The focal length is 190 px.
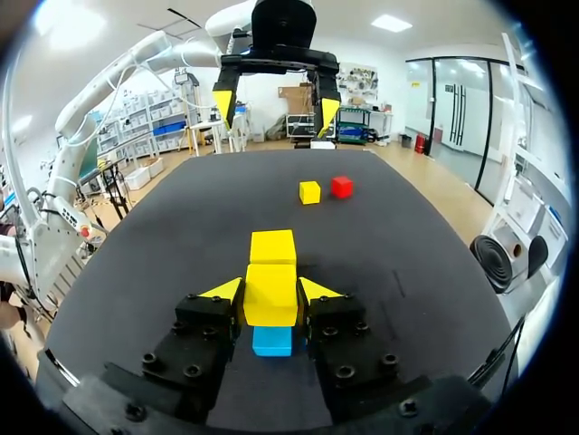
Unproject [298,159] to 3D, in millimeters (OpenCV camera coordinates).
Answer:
(61, -150, 541)

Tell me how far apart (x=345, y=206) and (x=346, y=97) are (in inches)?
175.16

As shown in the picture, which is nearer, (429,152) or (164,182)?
(164,182)

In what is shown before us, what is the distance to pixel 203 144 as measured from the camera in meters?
3.789

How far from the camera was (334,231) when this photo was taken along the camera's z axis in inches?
10.73

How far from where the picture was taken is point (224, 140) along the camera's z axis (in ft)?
12.482

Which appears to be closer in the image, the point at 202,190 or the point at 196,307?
the point at 196,307

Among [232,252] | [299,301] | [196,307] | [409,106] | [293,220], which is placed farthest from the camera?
[409,106]

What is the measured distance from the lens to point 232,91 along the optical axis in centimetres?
15.8

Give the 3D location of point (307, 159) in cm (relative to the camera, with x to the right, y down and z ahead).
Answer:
(8.7, -15.0, 53.7)

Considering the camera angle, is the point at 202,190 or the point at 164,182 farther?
the point at 164,182

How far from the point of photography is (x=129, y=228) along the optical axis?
0.297 metres

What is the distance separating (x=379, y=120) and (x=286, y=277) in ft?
15.884

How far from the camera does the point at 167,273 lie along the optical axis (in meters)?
0.214

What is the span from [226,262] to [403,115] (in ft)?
17.591

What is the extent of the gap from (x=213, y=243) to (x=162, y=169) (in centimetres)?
333.5

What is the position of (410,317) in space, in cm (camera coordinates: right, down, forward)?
(14.1, 11.3, 14.2)

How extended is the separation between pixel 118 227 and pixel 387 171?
674mm

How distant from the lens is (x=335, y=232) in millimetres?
271

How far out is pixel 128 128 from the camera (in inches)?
139.13

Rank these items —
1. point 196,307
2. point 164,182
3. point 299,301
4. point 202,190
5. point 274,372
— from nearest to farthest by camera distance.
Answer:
1. point 196,307
2. point 299,301
3. point 274,372
4. point 202,190
5. point 164,182

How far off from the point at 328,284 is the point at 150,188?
9.457 feet

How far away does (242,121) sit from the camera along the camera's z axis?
122.36 inches
